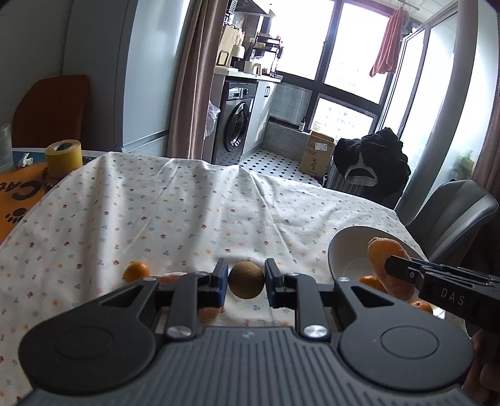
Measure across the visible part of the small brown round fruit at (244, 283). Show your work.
Actual span ~ 2.2 cm
Endpoints: (237, 296), (255, 264)
Span in pixels = sqrt((255 - 237)**2 + (296 - 264)**2) = 37 px
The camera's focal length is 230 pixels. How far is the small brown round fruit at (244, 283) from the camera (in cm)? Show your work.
Depth = focal length * actual span / span in pixels = 230 * 2.2 / 37 = 13.7 cm
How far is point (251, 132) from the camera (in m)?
2.260
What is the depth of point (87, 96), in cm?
74.8
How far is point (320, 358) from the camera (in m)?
0.048
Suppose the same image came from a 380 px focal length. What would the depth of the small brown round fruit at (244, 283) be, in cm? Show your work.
Depth = focal length * actual span / span in pixels = 380 * 2.2 / 37 = 22.6 cm
